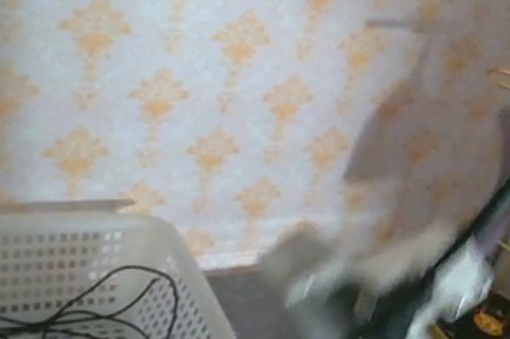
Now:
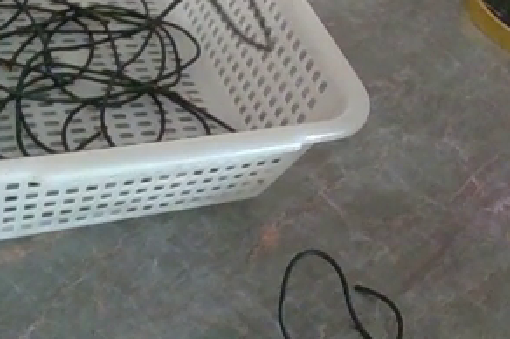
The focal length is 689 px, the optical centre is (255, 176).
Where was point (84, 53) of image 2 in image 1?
out of view
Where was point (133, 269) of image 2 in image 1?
out of view
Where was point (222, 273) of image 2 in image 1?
out of view
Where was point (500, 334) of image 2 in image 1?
out of view
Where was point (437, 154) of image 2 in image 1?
out of view
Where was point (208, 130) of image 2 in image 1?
out of view
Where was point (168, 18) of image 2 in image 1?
out of view
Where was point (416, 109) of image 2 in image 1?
out of view
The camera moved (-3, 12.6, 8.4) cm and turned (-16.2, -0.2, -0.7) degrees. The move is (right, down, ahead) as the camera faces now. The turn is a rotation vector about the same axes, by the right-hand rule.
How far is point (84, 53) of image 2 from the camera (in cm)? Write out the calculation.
In image 1: out of view, so can't triangulate
Depth by eye ≈ 52.1 cm
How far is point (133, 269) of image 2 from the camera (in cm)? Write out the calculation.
In image 1: out of view, so can't triangulate
Depth by eye ≈ 41.6 cm
